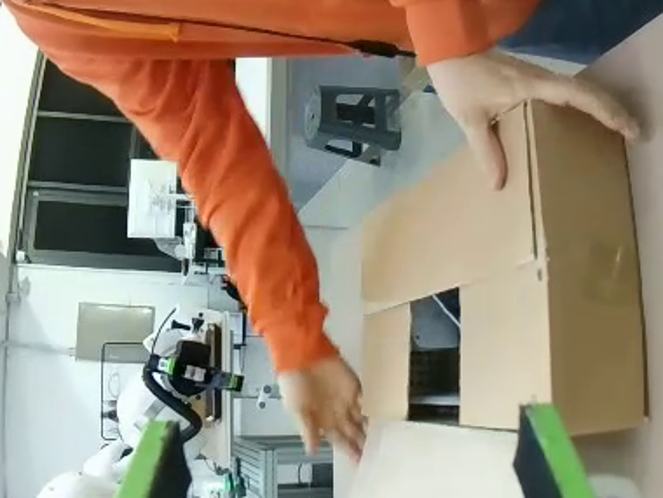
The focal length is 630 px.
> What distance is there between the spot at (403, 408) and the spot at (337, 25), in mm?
Looks like 393 mm.
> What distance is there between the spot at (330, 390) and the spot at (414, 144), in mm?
Looks like 2134 mm.
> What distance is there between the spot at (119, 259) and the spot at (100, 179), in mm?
Looks like 725 mm.
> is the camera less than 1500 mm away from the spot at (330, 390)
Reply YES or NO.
YES
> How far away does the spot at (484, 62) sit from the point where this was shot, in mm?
The camera is 453 mm from the spot at (484, 62).
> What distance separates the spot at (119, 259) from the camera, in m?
5.142 m or so.
